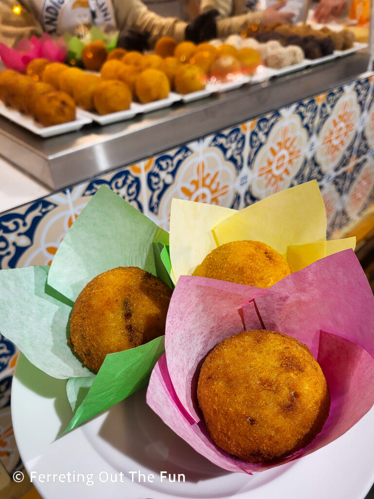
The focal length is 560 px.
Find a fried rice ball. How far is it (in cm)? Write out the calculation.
Location: (262, 395)
Endpoints: (214, 347), (309, 442)
Size in the image = √((309 − 214)² + (442 − 347)²) = 134 px
Actual size ≈ 5.5 cm
Distance from the camera = focal length × actual size ÷ size in the image = 560 × 5.5 ÷ 134 = 23.0 cm
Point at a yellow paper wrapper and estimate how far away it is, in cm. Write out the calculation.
Location: (254, 223)
Endpoints: (169, 235), (355, 238)
Size in the image = √((355 − 169)² + (238 − 235)²) = 186 px
Actual size ≈ 8.9 cm
Distance from the camera = focal length × actual size ÷ size in the image = 560 × 8.9 ÷ 186 = 26.8 cm
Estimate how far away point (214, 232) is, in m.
0.27
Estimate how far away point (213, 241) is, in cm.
27.3
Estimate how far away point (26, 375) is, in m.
0.25
